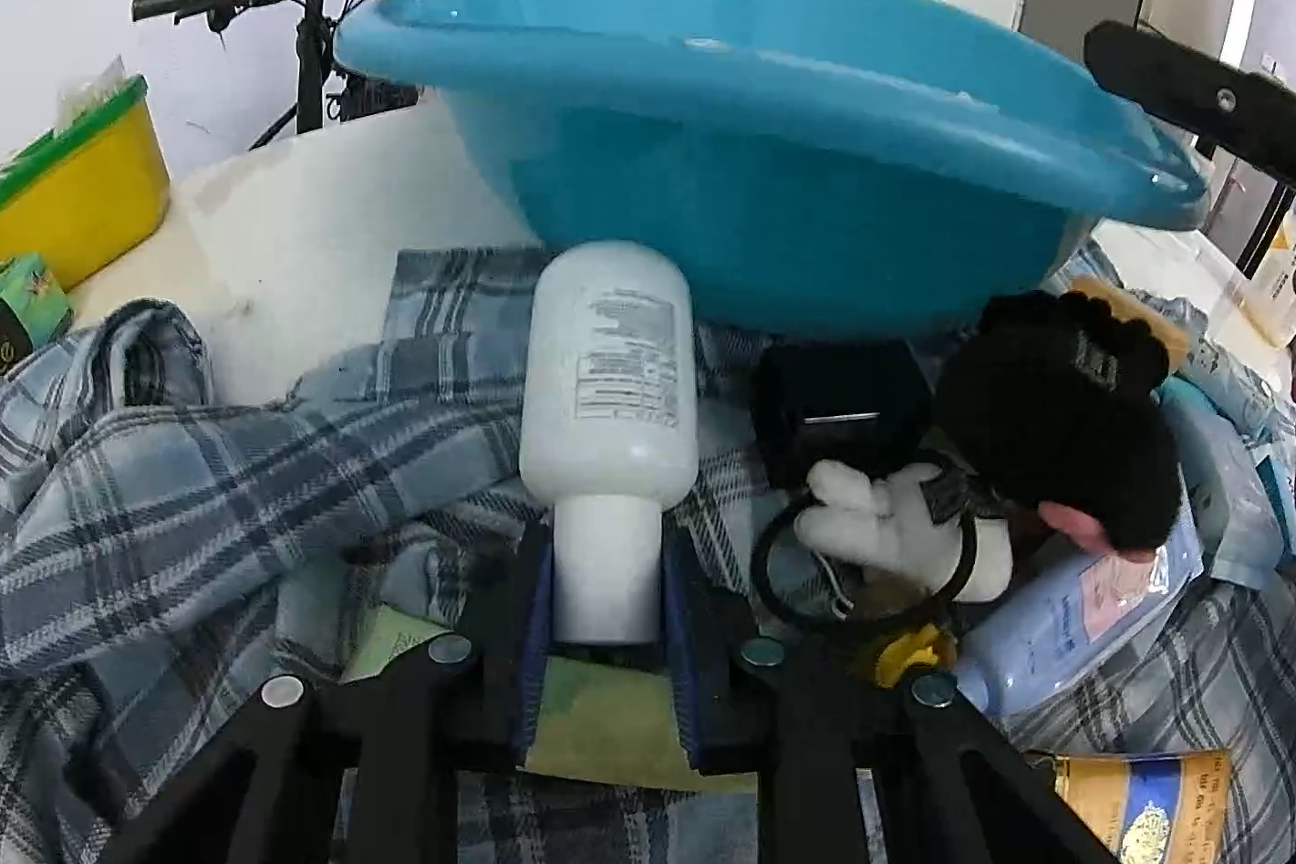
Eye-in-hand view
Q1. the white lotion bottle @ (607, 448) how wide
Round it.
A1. The real-world width of the white lotion bottle @ (607, 448) is close to 4 cm.

